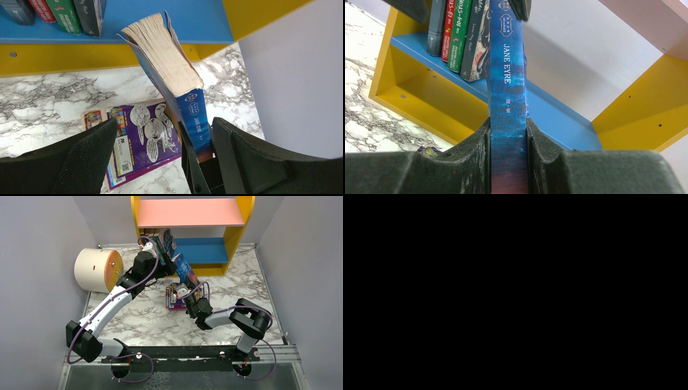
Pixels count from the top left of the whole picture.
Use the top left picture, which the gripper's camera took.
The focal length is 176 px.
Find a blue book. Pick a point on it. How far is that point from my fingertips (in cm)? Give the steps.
Where the fingertips would meet: pixel (164, 120), depth ≈ 14.9 cm
Blue book: pixel (170, 69), depth ≈ 15.3 cm
Forward = object depth − fingertip depth = 15.3 − 14.9 = 0.4 cm
Right of the fingertips ≈ 0.5 cm
Down from the fingertips ≈ -4.5 cm
Distance = √(forward² + right² + down²) = √(0.4² + 0.5² + (-4.5)²) = 4.5 cm
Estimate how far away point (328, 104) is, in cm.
56.8
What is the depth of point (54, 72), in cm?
33.8
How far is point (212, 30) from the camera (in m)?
0.42
